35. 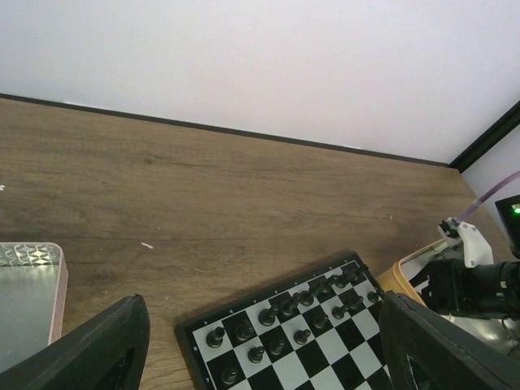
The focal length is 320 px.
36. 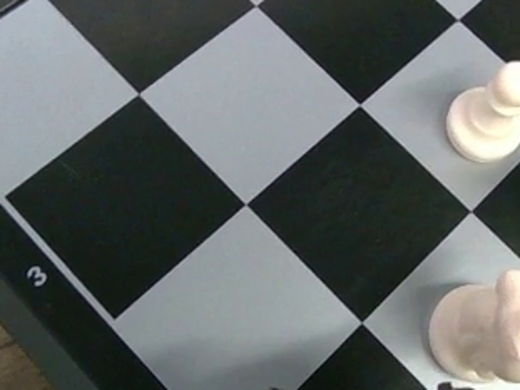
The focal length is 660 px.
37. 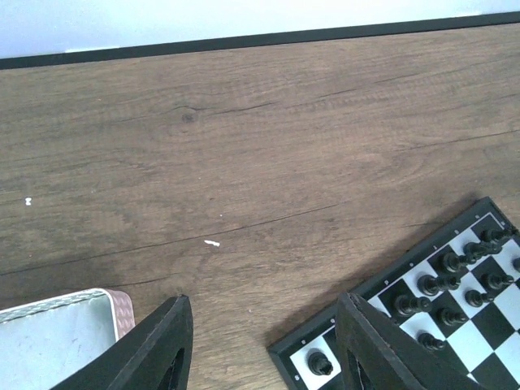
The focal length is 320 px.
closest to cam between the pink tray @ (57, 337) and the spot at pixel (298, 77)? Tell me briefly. Closer: the pink tray @ (57, 337)
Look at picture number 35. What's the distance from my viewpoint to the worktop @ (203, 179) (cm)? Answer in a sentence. I'd say 49.1 centimeters.
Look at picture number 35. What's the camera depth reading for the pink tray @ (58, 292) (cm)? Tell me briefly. 28.8 centimeters.
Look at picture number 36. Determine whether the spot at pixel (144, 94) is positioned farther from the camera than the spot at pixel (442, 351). yes
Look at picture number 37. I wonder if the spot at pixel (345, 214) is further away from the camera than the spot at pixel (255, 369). yes
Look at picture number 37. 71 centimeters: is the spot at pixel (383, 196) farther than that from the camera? no
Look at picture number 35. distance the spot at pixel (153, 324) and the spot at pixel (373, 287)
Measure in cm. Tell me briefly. Around 29.6 centimeters.
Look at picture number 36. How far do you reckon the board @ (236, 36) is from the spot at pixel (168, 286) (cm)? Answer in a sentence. That's roughly 5.4 centimeters.
